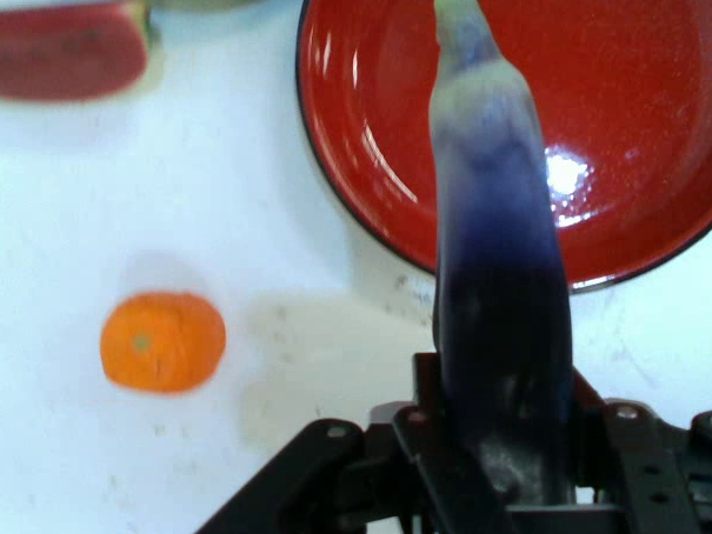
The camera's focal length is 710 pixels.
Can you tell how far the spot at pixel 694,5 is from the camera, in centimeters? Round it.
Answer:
Roughly 38 cm.
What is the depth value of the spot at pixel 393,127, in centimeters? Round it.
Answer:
Roughly 40 cm.
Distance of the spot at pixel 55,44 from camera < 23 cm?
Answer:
No.
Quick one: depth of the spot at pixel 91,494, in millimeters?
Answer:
Roughly 422 mm.
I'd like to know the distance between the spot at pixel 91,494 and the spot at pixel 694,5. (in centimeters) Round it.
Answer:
Roughly 43 cm.
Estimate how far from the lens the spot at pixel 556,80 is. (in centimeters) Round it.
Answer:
Roughly 39 cm.
